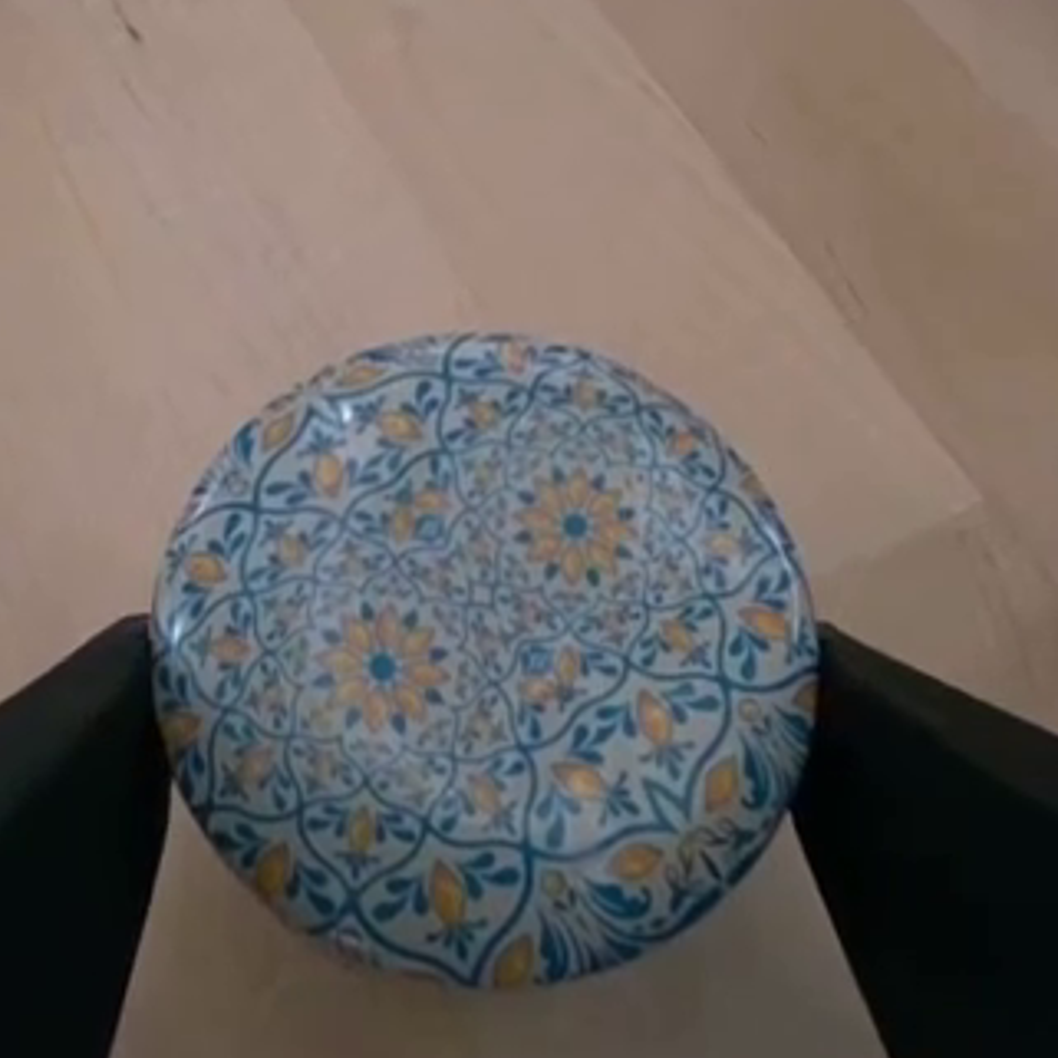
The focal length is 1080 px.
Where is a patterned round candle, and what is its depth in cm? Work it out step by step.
Location: (489, 647)
Edges: (484, 337), (484, 983)
Span in pixels = 983 - 337 = 646 px
Actual span: about 6.2 cm
Distance from the camera = focal length * actual span / span in pixels = 1080 * 6.2 / 646 = 10.4 cm
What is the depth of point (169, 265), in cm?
15.9
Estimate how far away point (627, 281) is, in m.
0.157
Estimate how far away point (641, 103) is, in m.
0.170
